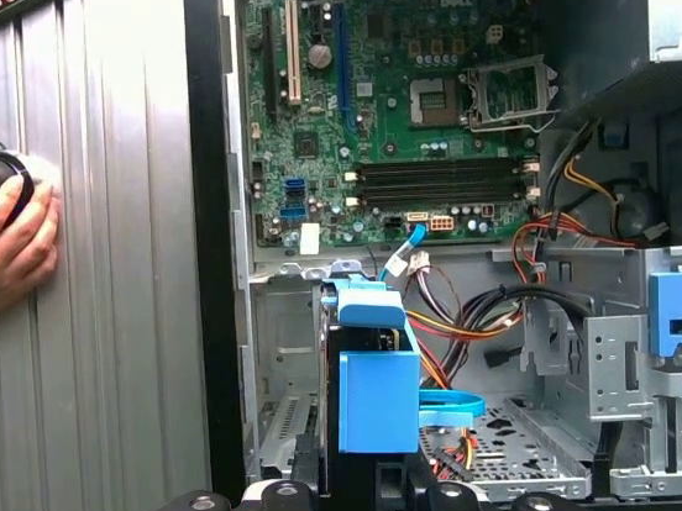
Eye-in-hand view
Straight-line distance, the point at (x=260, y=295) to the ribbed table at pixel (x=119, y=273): 13.3cm.
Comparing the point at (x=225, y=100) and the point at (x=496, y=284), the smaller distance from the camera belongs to the point at (x=225, y=100).
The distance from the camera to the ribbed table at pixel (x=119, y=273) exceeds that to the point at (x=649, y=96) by 9.7cm.
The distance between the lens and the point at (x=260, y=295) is 43.8cm.
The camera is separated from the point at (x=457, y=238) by 42.6cm.
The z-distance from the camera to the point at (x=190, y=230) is 44.4cm.
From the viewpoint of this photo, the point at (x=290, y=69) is 40.5cm away.
